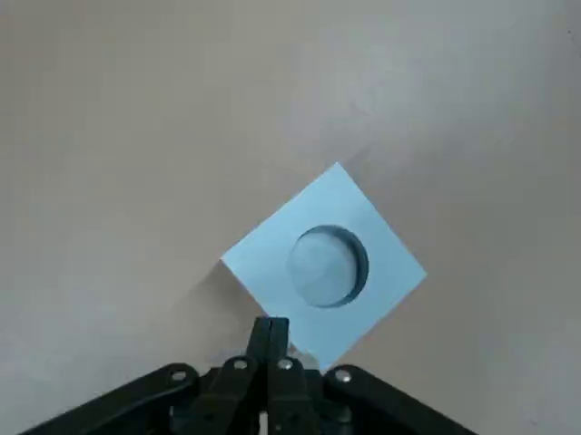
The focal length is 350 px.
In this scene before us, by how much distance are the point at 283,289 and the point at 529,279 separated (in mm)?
251

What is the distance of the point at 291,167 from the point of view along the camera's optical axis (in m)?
0.29

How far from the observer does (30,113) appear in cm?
26.4

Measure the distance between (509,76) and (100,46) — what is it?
1.182 ft

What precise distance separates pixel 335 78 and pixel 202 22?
0.390 ft

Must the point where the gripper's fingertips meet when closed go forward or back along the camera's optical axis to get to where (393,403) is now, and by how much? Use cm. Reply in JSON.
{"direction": "back", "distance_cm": 6.6}

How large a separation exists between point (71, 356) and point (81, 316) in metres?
0.03

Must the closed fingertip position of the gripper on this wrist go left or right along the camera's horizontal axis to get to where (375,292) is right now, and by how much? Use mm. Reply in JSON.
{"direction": "right", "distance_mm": 58}

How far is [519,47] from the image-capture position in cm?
33.2

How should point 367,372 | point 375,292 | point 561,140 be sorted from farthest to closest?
point 561,140 > point 375,292 > point 367,372

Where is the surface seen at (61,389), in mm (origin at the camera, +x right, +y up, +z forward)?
(-171, -124, 258)

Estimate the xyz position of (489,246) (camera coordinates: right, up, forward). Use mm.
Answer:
(179, -21, 316)

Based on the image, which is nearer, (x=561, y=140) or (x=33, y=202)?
(x=33, y=202)

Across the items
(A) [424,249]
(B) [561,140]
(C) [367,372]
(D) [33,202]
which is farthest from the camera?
(B) [561,140]

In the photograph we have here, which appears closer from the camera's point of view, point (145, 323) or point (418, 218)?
point (145, 323)

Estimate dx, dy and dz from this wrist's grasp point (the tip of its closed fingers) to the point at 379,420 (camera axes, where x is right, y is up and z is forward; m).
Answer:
(0.030, 0.001, -0.068)

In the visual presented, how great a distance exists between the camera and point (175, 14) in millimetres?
285

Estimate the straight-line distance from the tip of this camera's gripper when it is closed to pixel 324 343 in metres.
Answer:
0.06

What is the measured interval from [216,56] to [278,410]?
0.923 feet

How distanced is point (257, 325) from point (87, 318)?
7.40 inches

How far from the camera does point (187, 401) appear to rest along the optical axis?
0.273 ft

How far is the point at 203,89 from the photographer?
0.28 m

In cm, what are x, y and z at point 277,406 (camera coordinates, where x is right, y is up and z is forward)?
(-0.3, -4.3, 8.2)

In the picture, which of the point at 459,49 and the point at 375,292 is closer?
the point at 375,292

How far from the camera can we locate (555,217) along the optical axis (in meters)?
0.33

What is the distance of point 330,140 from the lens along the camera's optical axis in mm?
299

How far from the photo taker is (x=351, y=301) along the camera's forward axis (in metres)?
0.21
